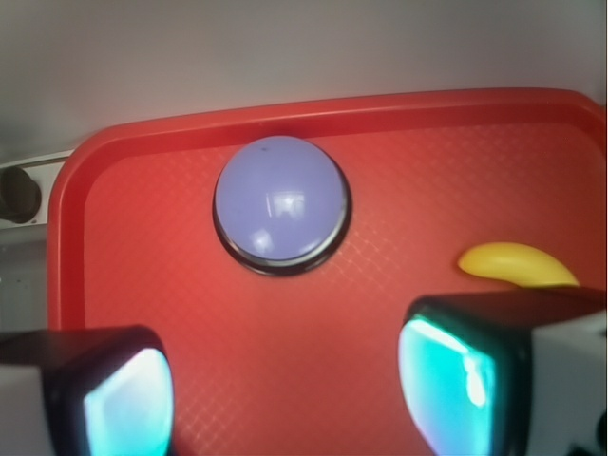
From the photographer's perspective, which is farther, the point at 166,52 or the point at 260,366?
the point at 260,366

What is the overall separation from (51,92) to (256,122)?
124 millimetres

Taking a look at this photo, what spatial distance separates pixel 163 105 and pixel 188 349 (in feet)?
0.513

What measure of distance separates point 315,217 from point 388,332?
0.086m

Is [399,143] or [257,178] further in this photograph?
[399,143]

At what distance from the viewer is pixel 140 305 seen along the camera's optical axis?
20.3cm

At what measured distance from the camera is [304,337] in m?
0.193

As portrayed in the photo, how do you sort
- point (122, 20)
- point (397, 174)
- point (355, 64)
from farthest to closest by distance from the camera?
1. point (397, 174)
2. point (355, 64)
3. point (122, 20)

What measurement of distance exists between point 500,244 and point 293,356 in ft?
0.458

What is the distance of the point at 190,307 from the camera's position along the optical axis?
201mm

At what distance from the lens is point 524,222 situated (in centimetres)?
19.3

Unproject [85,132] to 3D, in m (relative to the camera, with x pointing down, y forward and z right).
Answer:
(-0.072, 0.215, -0.146)

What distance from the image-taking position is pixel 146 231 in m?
0.210

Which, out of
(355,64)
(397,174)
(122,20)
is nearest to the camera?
(122,20)

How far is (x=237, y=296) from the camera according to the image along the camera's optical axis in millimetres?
199

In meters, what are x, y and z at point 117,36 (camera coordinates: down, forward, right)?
(-0.097, 0.145, -0.085)

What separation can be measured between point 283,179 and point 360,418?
150mm

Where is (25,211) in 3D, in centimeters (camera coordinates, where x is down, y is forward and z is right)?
(-1.6, 21.5, -19.3)

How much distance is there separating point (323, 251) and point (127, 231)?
0.441ft

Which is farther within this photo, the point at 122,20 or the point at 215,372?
the point at 215,372

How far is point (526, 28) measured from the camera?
146 mm

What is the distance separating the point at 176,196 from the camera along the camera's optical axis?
0.212 metres

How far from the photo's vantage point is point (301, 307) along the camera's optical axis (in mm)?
196
